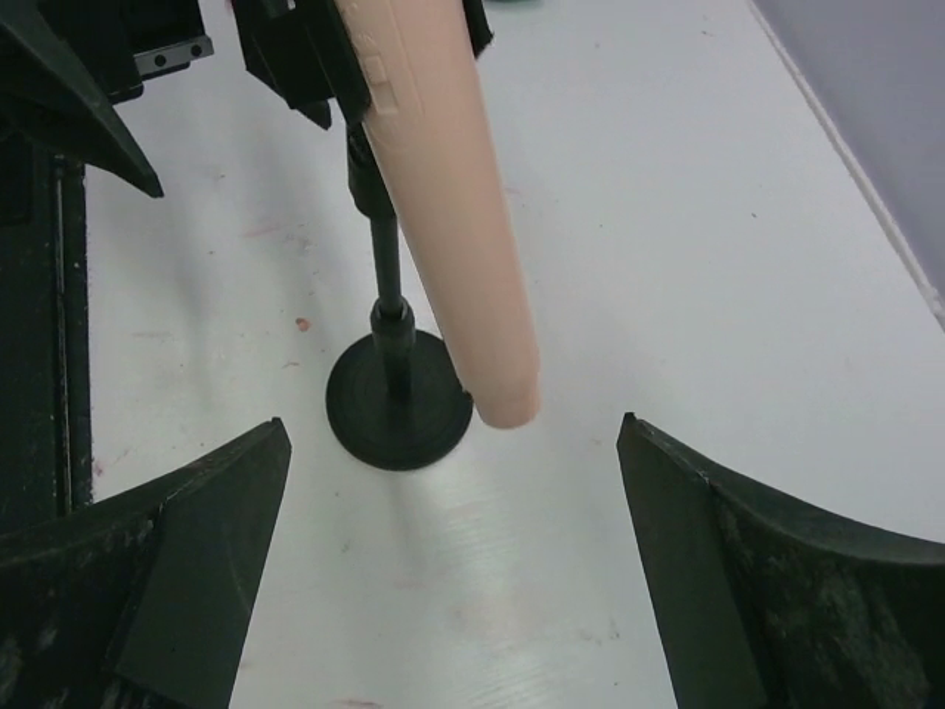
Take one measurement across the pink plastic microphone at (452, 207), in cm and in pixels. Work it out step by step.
Physical size ≈ 3.1 cm
Edges: (399, 220), (504, 196)
Size in pixels = √((504 − 399)² + (220 − 196)²) = 108 px
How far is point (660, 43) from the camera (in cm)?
61.6
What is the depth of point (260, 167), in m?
0.51
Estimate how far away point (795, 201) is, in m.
0.55
